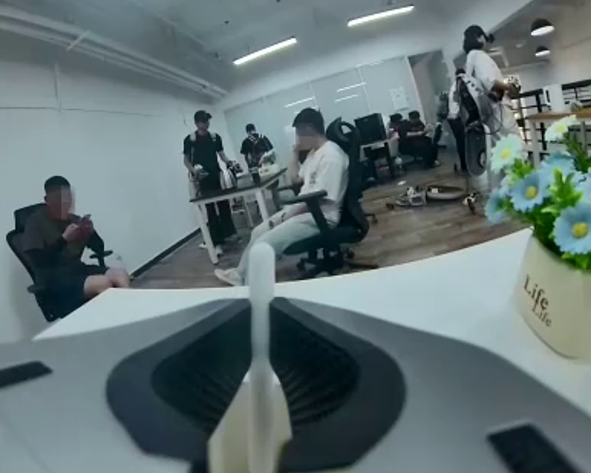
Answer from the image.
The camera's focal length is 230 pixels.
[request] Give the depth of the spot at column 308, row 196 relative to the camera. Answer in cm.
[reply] That's 116 centimetres.
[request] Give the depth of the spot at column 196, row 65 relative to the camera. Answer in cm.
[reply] That's 368 centimetres.
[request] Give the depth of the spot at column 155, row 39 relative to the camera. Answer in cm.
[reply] That's 252 centimetres.
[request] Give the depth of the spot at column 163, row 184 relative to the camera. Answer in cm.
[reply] That's 311 centimetres.
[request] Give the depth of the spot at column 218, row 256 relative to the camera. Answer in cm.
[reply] That's 269 centimetres.
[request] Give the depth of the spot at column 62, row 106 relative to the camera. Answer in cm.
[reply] That's 148 centimetres.
